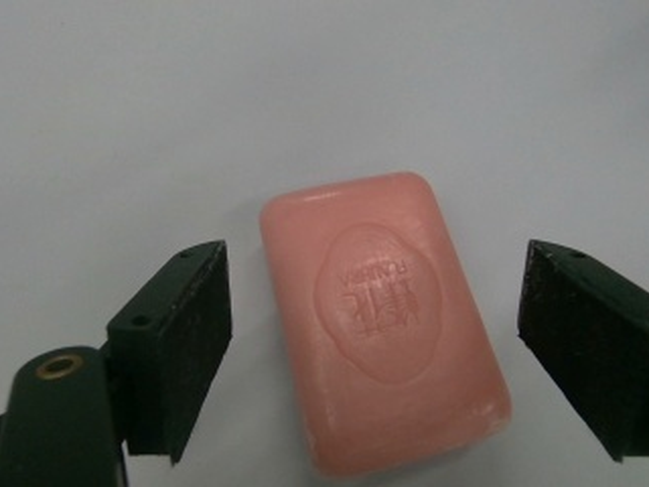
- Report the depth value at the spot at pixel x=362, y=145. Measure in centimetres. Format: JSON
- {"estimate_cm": 16.8}
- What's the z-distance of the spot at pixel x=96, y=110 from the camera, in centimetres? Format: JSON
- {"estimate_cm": 17.1}
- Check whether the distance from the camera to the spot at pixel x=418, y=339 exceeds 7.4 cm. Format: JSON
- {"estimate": true}
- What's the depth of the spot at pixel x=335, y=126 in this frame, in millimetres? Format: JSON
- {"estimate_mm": 171}
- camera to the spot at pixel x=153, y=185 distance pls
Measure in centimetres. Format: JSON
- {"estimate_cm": 15.9}
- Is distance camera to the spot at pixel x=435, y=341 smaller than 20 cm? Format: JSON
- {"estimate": true}
